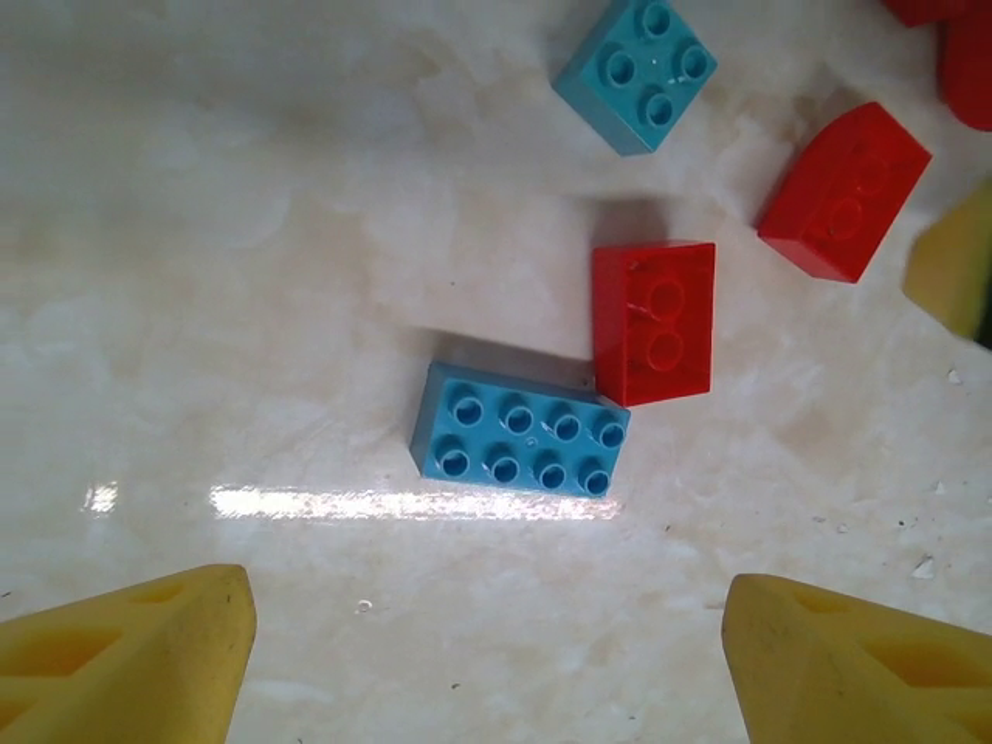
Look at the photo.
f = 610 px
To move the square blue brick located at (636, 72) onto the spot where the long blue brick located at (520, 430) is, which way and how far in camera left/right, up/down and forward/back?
Left 3.0cm, then down 9.8cm, then forward 2.0cm
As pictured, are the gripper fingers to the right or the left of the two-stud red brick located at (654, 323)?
Left
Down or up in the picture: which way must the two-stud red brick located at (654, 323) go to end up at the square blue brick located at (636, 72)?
Up
